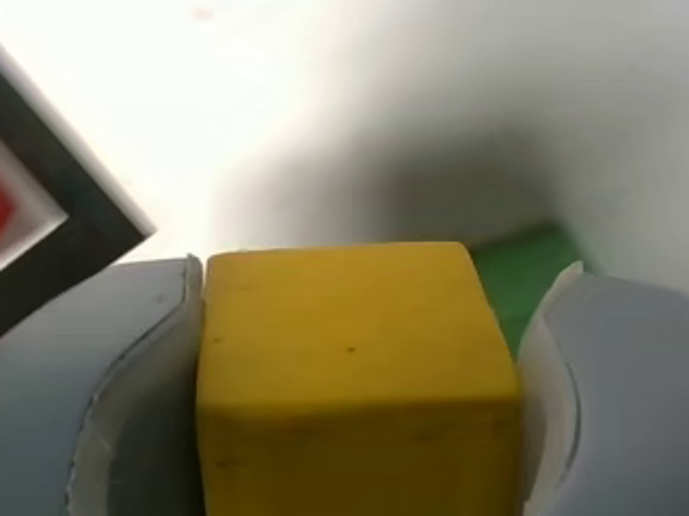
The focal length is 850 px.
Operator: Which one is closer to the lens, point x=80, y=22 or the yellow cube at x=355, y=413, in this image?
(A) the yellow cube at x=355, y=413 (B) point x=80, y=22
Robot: (A) the yellow cube at x=355, y=413
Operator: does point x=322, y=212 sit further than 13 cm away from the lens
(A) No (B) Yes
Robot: (B) Yes
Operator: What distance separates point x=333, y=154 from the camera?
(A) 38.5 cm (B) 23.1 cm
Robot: (B) 23.1 cm
